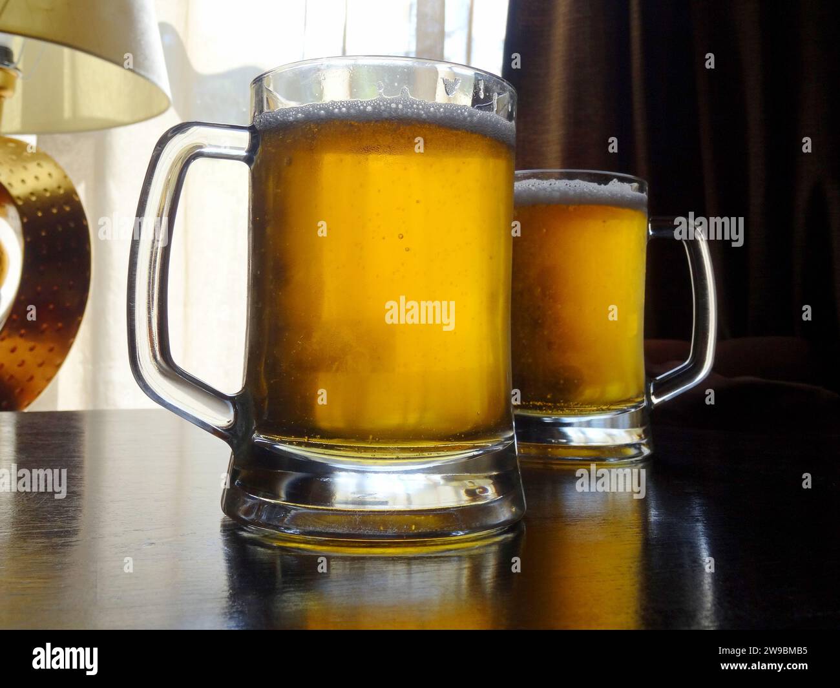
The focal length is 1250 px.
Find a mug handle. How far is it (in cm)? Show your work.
Pixel: (156, 276)
Edges: (170, 409), (181, 125)
Size in pixels = √((181 − 170)² + (409 − 125)²) = 284 px
Real size ≈ 9.7 cm
Depth = focal length × real size / size in pixels = 1250 × 9.7 / 284 = 42.7 cm
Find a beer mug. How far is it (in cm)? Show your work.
Pixel: (357, 302)
Edges: (350, 57), (360, 537)
Size in pixels = √((360 − 350)² + (537 − 57)²) = 480 px
Real size ≈ 15.6 cm
Depth = focal length × real size / size in pixels = 1250 × 15.6 / 480 = 40.6 cm
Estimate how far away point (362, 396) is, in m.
0.396
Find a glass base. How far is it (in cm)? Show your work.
Pixel: (373, 495)
Edges: (221, 495), (521, 495)
Size in pixels = 521 − 221 = 300 px
Real size ≈ 9.4 cm
Depth = focal length × real size / size in pixels = 1250 × 9.4 / 300 = 39.2 cm
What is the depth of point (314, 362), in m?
0.402
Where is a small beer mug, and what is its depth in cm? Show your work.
Pixel: (592, 316)
Edges: (587, 172), (595, 459)
Size in pixels = √((595 − 587)² + (459 − 172)²) = 287 px
Real size ≈ 13.1 cm
Depth = focal length × real size / size in pixels = 1250 × 13.1 / 287 = 57.1 cm
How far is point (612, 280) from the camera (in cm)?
57.4
